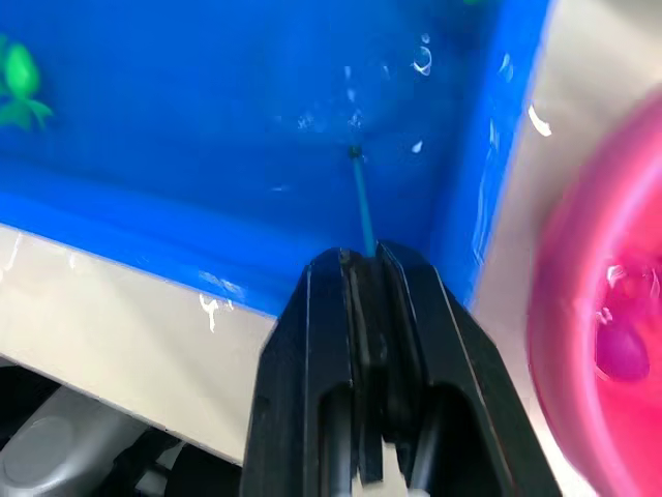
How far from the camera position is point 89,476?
33.9 centimetres

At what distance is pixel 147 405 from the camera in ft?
0.641

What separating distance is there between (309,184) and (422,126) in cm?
4.6

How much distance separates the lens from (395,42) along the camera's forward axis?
0.142 metres

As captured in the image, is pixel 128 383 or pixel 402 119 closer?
pixel 402 119

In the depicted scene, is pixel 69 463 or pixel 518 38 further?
pixel 69 463

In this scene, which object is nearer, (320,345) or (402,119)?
(320,345)

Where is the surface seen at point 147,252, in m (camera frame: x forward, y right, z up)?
(0.157, -0.071, -0.003)

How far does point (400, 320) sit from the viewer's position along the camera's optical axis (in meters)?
0.065

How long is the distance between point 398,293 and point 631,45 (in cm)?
12.7

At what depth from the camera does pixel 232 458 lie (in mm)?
187

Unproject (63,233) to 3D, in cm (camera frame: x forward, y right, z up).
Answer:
(16.9, -11.3, 0.5)

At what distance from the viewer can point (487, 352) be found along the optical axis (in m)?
0.061

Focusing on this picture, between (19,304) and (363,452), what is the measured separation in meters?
0.230

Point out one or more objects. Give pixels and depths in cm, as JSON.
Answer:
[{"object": "pink fish", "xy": [621, 352], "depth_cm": 12.5}]

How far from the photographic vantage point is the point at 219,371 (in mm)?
180

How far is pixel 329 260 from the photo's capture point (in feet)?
0.255

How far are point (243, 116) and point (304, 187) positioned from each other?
1.50 inches
